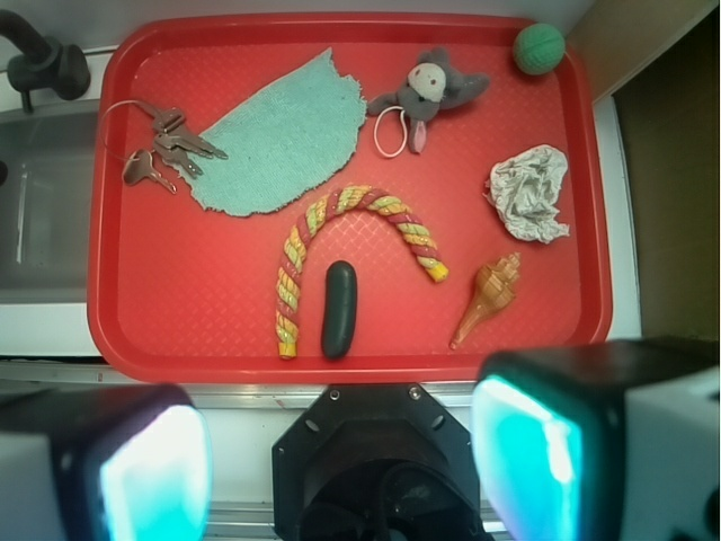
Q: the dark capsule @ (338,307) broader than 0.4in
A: yes
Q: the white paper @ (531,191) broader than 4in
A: no
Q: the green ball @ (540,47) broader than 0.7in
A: yes
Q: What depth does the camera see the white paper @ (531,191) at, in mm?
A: The camera is 295mm from the white paper @ (531,191).
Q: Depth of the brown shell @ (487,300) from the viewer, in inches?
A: I'd say 11.1in.
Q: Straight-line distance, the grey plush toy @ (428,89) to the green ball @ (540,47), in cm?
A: 11.2cm
